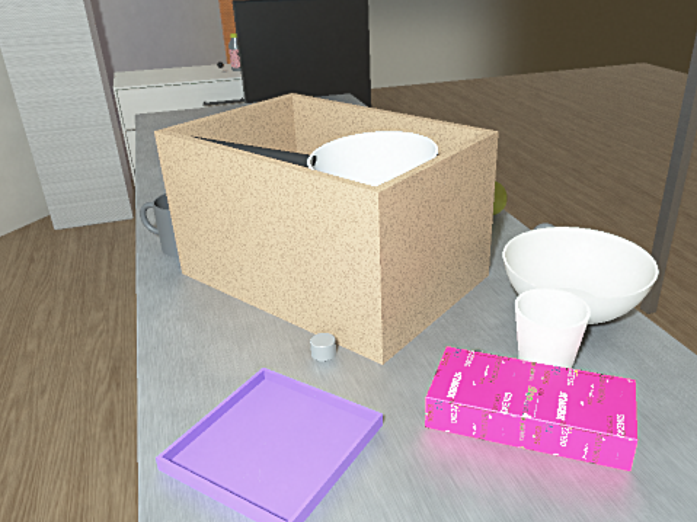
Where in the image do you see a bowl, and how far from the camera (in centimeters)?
[582, 268], 86.4 centimeters

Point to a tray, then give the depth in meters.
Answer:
(272, 450), 0.621 meters

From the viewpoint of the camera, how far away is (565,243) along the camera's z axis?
2.866 feet

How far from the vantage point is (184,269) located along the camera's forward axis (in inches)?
37.26

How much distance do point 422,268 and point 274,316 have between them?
8.70 inches

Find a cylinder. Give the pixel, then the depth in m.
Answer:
[323,346], 0.735 m

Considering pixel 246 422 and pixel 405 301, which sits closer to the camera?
pixel 246 422

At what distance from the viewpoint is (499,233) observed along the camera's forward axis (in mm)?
1025

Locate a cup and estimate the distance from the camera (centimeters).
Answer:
(547,338), 64.1 centimeters

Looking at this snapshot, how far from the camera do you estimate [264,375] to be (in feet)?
2.35

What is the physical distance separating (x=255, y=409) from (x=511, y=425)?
0.888ft

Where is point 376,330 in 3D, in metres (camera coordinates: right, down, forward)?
(0.033, 0.081, 0.716)

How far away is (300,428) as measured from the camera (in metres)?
0.65

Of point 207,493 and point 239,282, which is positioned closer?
point 207,493

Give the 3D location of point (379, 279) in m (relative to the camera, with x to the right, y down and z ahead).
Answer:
(0.034, 0.021, 0.678)

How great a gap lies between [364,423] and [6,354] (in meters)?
1.93

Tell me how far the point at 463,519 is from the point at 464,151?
418 mm

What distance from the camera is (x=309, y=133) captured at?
1013mm

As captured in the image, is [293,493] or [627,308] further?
[627,308]

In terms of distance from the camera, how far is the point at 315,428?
0.64m

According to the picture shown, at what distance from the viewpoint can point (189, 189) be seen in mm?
850
